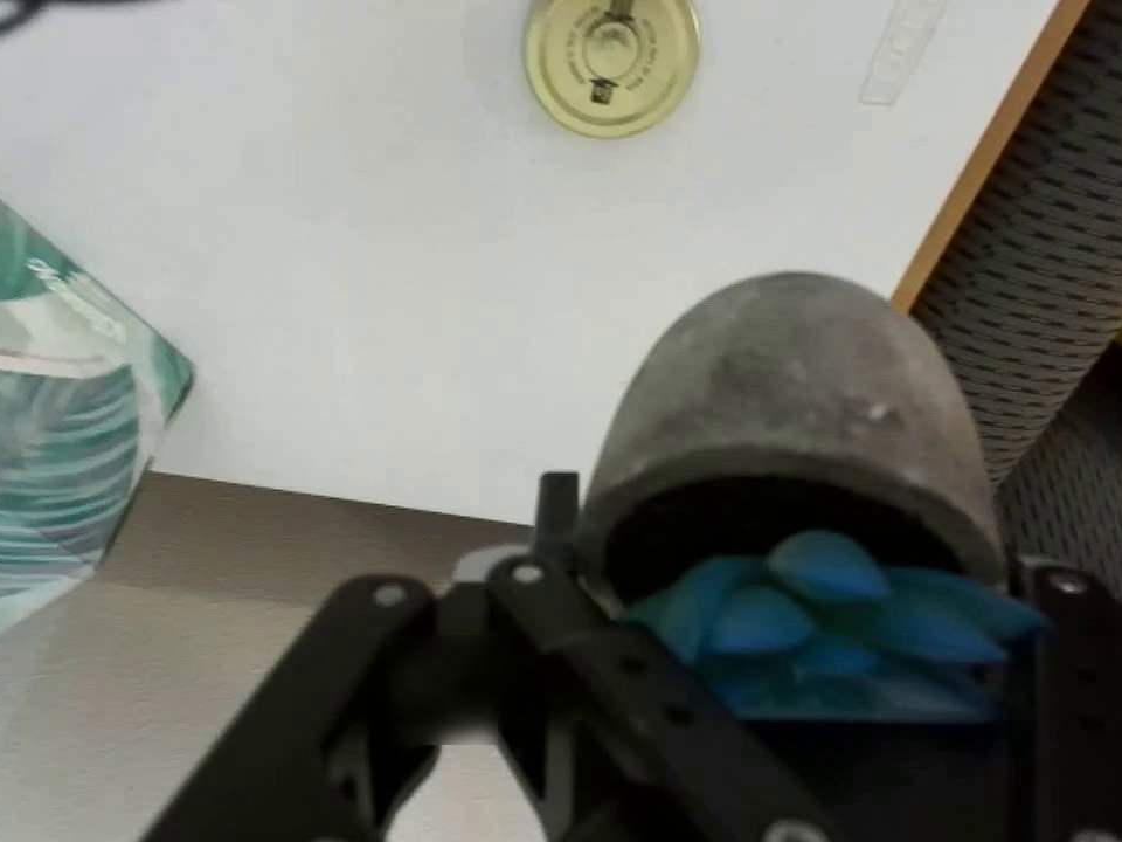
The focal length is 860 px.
The overall length of the blue succulent works out to 49 millimetres.
Measured from the camera, the blue succulent is 103 millimetres away.
